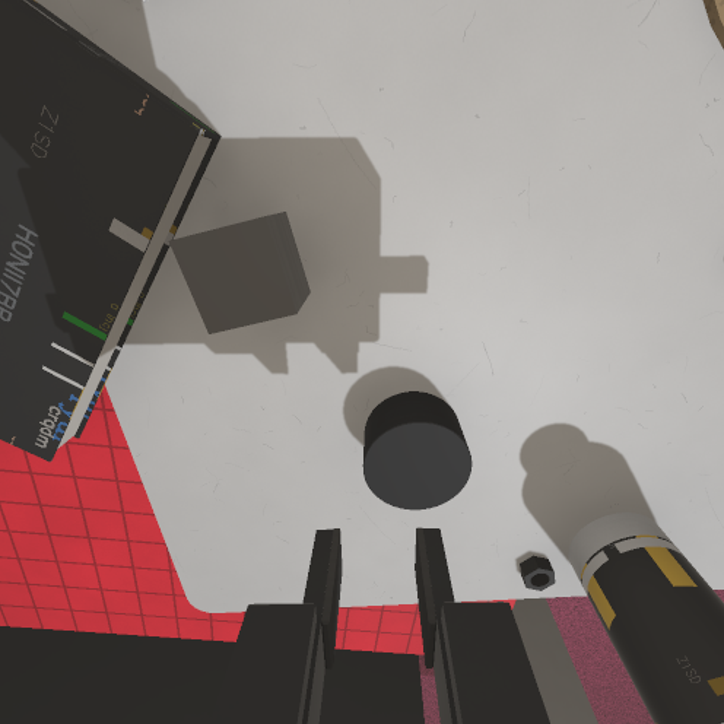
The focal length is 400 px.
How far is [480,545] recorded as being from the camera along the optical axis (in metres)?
0.212

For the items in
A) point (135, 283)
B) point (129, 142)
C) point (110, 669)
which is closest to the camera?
point (129, 142)

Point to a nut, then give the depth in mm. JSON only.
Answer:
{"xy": [540, 578], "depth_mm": 215}

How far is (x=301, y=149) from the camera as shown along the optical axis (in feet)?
0.460

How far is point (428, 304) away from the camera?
16.0 centimetres

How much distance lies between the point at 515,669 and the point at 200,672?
1.799 feet

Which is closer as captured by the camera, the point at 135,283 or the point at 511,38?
the point at 511,38

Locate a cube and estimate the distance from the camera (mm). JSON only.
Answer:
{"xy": [244, 272], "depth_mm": 127}

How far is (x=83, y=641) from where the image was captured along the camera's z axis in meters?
0.490

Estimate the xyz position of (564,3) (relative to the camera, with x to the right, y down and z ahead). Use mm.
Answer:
(63, -111, 122)

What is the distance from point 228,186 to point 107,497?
0.168m

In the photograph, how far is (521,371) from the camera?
0.559 ft

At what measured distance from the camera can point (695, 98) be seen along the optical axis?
0.129 metres

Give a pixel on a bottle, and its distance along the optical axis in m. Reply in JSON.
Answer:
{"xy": [683, 651], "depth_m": 0.142}

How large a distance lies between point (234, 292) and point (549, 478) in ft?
0.556

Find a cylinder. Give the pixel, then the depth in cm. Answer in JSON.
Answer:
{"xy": [415, 451], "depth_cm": 15.7}

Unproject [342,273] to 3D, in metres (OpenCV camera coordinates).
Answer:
(-0.007, -0.035, 0.157)

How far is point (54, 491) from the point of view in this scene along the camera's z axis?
0.207m

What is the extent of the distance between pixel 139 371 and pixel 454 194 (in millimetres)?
149

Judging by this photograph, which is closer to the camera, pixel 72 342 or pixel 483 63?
pixel 483 63

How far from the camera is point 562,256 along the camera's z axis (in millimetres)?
151
